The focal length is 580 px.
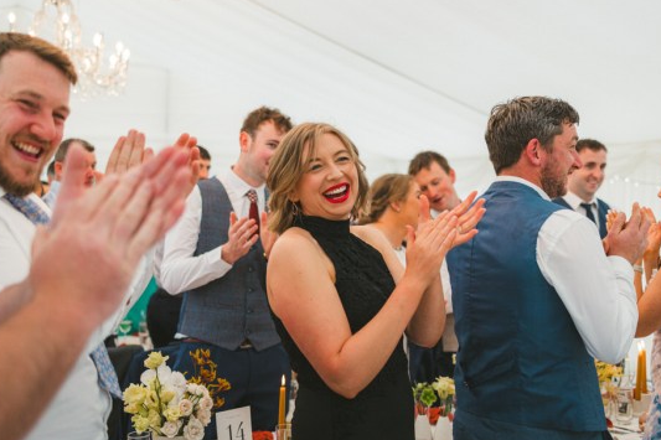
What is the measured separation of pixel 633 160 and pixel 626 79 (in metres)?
1.88

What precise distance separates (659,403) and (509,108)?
124 cm

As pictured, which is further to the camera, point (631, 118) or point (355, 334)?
point (631, 118)

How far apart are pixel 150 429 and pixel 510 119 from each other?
1.48m

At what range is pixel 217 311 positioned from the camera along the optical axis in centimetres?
253

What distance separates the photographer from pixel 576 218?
5.21 ft

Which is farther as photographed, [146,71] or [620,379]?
[146,71]

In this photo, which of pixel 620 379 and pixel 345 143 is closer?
pixel 345 143

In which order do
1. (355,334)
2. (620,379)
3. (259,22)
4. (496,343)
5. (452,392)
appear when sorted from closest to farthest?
(355,334) → (496,343) → (452,392) → (620,379) → (259,22)

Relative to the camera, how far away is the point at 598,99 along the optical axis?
579cm

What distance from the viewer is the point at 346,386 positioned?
1353 mm

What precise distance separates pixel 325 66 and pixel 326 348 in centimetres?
629

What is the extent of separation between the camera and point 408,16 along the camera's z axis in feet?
17.3

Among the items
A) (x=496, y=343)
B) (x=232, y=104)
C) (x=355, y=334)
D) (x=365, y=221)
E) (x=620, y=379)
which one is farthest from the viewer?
(x=232, y=104)

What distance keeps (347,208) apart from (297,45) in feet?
18.4

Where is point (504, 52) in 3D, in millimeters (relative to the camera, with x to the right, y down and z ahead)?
(1602, -1544, 5320)

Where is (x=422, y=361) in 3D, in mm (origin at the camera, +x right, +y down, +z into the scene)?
(591, 911, 3707)

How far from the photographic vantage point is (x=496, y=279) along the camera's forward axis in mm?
1718

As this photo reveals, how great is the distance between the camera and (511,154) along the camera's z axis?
187 cm

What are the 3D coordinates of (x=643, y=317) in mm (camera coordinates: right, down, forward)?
(1150, 360, 2113)

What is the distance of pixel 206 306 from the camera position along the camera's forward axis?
8.30 feet

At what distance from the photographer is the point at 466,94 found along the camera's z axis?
6.80 metres

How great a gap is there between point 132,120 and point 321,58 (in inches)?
205
